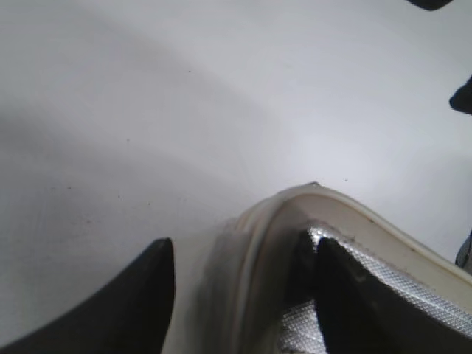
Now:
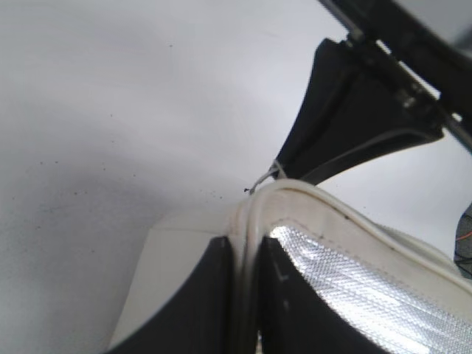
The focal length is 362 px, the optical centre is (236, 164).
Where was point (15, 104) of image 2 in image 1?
[33, 128]
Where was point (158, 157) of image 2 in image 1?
[176, 187]
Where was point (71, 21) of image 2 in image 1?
[94, 45]
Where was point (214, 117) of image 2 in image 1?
[231, 149]
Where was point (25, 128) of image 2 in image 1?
[43, 154]
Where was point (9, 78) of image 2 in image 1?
[28, 101]
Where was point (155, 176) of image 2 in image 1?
[173, 207]
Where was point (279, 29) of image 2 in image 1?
[292, 64]
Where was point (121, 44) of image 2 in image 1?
[142, 72]
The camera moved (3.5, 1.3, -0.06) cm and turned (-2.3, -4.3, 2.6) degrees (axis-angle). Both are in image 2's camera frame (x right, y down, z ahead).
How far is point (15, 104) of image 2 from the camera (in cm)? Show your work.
Match in image 1: (33, 128)
Lens distortion: small
Corrected for the turn = (33, 128) rotated by (2.3, 4.3, -2.6) degrees = (65, 123)
Disparity in x = 65 - 15 = 50 px
Pixels from centre = 65 - 236 = -171 px
Depth = (focal length * move right - pixels from centre * move ahead) / disparity = (362 * 3.5 - (-171) * (-0.06)) / 50 = (1267 - 10.26) / 50 = 1256.74 / 50 = 25.1 cm
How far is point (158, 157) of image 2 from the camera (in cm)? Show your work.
Match in image 1: (176, 187)
Lens distortion: small
Corrected for the turn = (176, 187) rotated by (2.3, 4.3, -2.6) degrees = (204, 174)
Disparity in x = 204 - 158 = 46 px
Pixels from centre = 204 - 236 = -32 px
Depth = (focal length * move right - pixels from centre * move ahead) / disparity = (362 * 3.5 - (-32) * (-0.06)) / 46 = (1267 - 1.92) / 46 = 1265.08 / 46 = 27.5 cm
